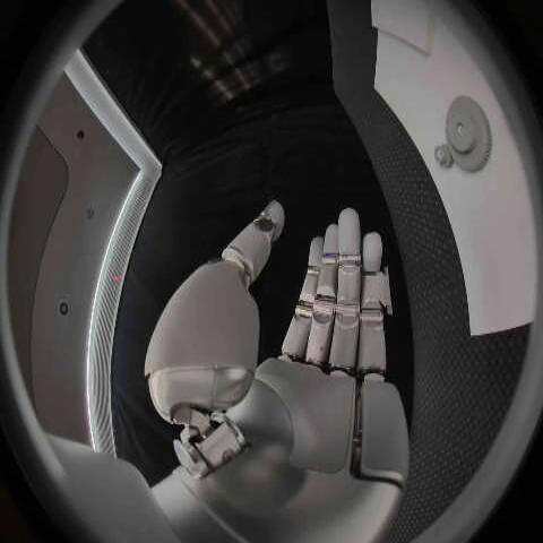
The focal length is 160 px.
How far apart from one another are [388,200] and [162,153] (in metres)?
2.075

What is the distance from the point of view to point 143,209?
116.3 centimetres

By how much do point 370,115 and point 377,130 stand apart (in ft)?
0.132

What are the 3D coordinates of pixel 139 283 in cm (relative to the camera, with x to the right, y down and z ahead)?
(-96.6, 6.3, 86.9)

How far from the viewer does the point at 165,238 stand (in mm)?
851

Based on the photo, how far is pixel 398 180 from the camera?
0.625 ft

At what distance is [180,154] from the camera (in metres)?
1.179

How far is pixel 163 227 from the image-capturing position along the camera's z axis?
2.959 ft

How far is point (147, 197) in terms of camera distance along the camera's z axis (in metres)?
1.206

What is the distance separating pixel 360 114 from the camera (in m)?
0.265

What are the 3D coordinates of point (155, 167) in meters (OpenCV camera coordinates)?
(-1.312, -0.925, 1.272)

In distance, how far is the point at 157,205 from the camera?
3.480 feet

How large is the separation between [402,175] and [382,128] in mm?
93

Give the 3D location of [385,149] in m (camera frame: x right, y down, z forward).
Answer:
(0.206, -0.182, 0.210)

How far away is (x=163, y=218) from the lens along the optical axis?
3.086 feet
